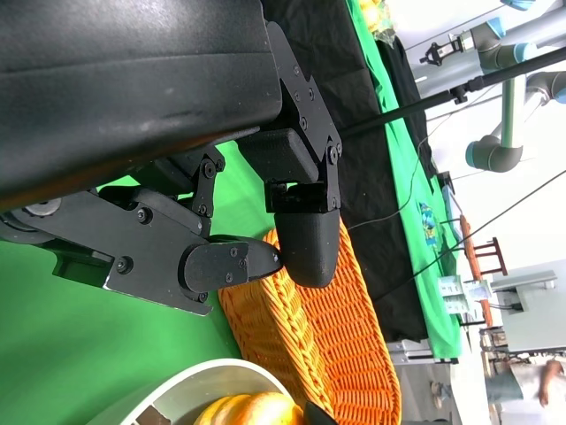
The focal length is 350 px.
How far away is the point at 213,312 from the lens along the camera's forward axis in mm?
321

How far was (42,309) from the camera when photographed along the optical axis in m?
0.203

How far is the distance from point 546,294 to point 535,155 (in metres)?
0.714

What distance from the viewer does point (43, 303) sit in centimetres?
20.5

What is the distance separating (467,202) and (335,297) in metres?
1.645

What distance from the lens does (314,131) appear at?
127mm

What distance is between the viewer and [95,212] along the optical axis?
8.1cm

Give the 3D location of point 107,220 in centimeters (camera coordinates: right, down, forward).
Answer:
(-4.5, 0.2, 8.5)

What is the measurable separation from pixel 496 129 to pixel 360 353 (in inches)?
51.19

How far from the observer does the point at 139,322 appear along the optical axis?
0.834 ft

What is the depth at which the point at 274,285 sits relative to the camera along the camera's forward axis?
11.17 inches

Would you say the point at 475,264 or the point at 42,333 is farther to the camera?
the point at 475,264

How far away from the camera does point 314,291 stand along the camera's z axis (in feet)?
1.506

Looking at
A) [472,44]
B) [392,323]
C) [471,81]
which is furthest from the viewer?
[472,44]

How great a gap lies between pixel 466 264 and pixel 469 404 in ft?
1.446

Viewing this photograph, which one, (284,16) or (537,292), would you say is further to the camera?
(537,292)

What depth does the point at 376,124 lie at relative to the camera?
0.818 m

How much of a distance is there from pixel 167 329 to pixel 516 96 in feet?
4.432

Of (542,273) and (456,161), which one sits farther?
(456,161)

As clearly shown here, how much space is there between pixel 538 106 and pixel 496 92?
0.869 feet

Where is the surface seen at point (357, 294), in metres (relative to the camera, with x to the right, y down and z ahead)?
(0.088, 0.104, 0.445)

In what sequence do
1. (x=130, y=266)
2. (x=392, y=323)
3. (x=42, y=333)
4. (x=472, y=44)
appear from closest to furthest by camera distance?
(x=130, y=266)
(x=42, y=333)
(x=392, y=323)
(x=472, y=44)

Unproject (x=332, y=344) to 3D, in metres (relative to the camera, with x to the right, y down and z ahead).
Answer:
(0.058, 0.175, 0.461)
